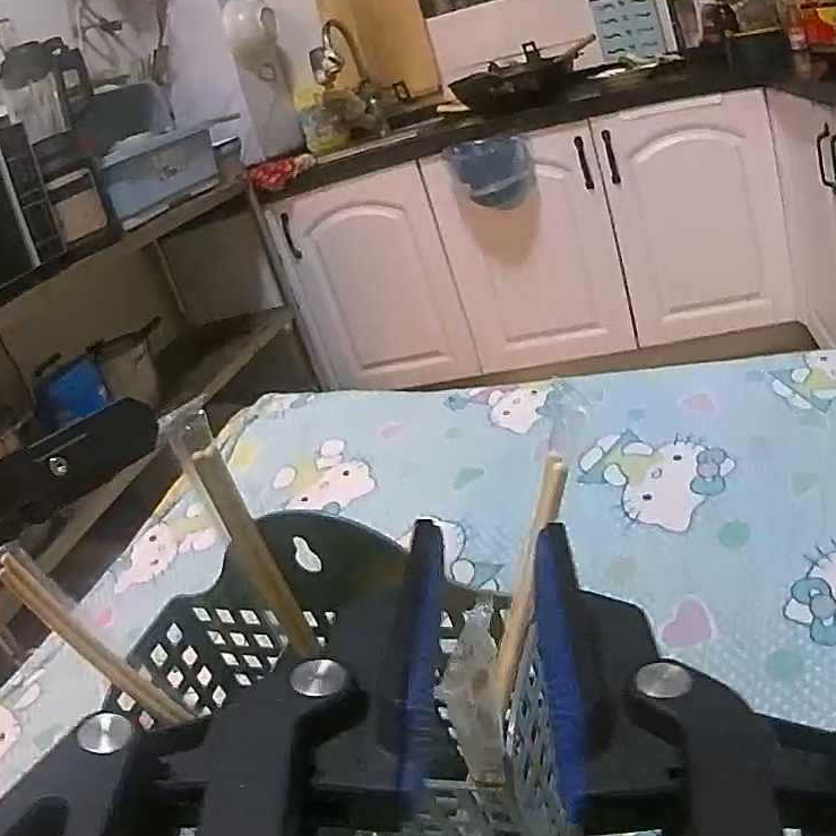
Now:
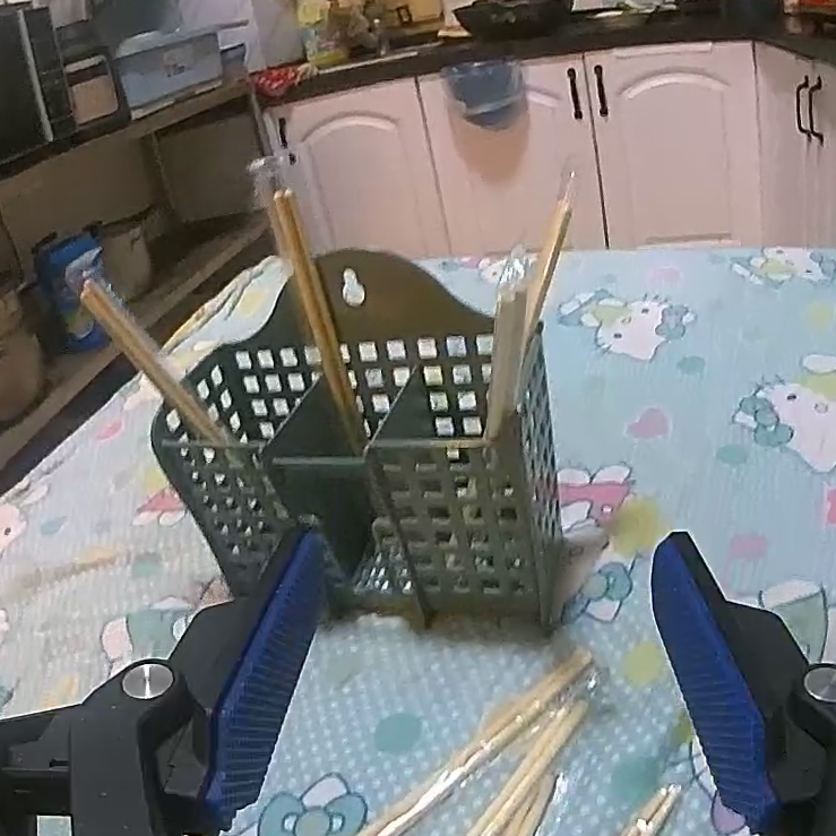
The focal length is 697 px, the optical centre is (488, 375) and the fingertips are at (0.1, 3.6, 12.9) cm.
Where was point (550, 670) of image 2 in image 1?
out of view
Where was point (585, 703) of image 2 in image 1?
out of view
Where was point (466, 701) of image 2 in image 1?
out of view
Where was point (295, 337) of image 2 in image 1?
[253, 600]
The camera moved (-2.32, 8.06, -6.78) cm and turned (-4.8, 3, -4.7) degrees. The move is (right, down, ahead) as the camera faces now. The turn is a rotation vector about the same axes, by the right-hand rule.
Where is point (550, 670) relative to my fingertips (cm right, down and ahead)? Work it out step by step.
In image 1: out of view, so can't triangulate
Depth ≈ 28.0 cm
Right of the camera ≈ 2.7 cm
Down from the camera ≈ 12.7 cm
Offset = (right, down, depth) − fingertips = (2.7, 12.7, 28.0) − (0.1, 3.6, 12.9) = (2.6, 9.1, 15.1) cm
Between the fingers? no
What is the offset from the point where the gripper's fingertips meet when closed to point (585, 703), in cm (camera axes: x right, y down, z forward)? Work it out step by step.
In image 1: out of view, so can't triangulate
Depth ≈ 26.2 cm
Right of the camera ≈ 4.0 cm
Down from the camera ≈ 13.5 cm
Offset = (right, down, depth) − fingertips = (4.0, 13.5, 26.2) − (0.1, 3.6, 12.9) = (3.9, 9.9, 13.3) cm
Between the fingers? no
